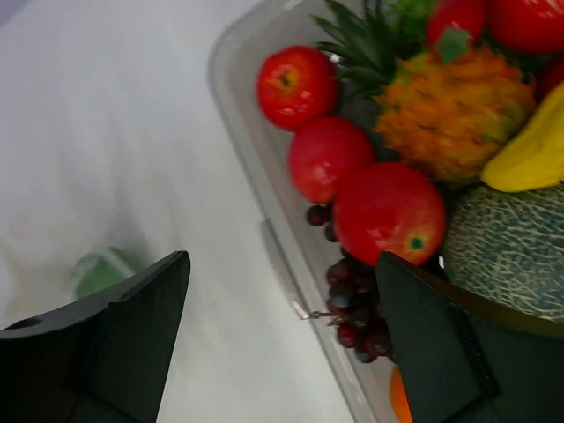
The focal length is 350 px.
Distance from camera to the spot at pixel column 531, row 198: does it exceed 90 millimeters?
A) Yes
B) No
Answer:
A
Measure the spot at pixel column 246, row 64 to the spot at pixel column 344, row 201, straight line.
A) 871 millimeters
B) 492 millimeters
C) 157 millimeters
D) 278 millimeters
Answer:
C
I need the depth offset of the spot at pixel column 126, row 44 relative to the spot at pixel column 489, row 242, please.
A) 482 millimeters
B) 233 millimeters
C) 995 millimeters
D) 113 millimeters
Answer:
B
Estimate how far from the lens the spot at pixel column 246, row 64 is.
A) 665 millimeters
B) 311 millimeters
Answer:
B
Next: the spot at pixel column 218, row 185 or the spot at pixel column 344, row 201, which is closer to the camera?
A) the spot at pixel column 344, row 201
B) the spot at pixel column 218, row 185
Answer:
A
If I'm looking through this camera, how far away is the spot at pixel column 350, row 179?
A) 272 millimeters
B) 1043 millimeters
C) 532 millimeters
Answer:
A
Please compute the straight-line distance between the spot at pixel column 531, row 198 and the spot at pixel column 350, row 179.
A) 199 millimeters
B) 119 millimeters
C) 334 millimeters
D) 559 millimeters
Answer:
B
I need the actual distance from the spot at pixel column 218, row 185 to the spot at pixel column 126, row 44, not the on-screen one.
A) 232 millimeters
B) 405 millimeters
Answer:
A
